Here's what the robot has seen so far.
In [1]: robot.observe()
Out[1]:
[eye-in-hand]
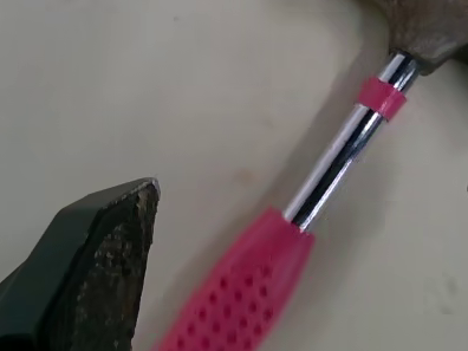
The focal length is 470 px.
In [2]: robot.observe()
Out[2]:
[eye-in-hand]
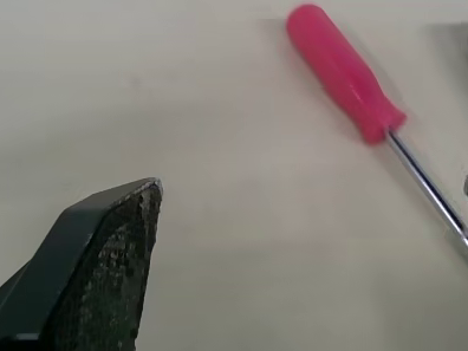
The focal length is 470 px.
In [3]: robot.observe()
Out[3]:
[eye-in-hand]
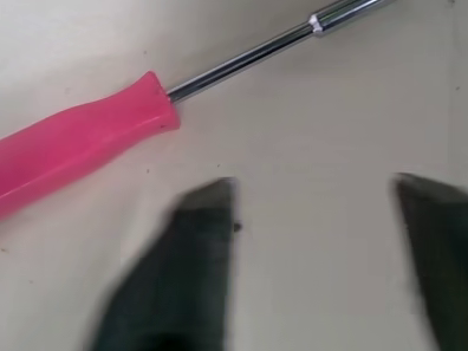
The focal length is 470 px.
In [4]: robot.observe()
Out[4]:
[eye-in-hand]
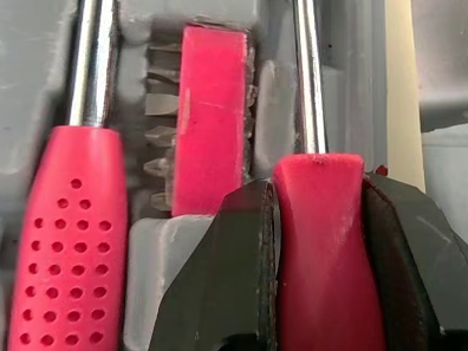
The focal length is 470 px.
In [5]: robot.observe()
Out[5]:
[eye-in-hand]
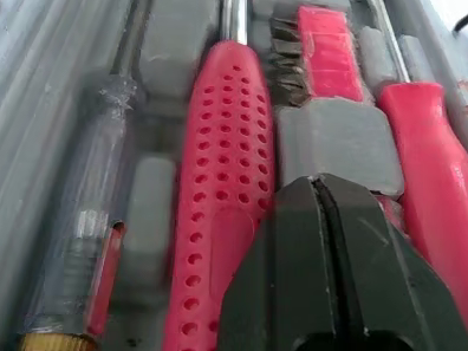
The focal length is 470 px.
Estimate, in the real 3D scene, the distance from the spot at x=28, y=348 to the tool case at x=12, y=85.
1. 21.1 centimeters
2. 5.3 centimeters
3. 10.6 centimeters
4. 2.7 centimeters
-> 2. 5.3 centimeters
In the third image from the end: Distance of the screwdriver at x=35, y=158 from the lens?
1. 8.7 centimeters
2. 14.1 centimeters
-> 2. 14.1 centimeters
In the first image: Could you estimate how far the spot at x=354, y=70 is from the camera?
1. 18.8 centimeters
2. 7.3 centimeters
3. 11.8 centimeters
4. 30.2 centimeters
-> 3. 11.8 centimeters
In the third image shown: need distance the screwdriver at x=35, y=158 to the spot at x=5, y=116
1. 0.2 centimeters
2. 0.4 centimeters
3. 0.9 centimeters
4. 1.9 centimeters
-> 4. 1.9 centimeters
